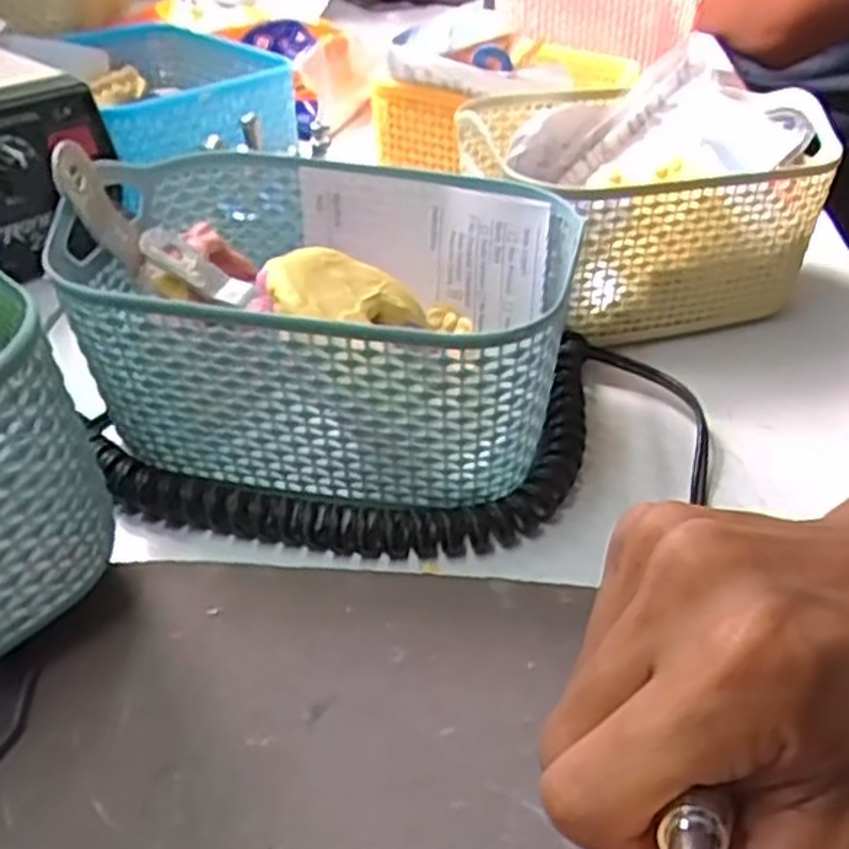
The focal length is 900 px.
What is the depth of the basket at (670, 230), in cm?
43.7
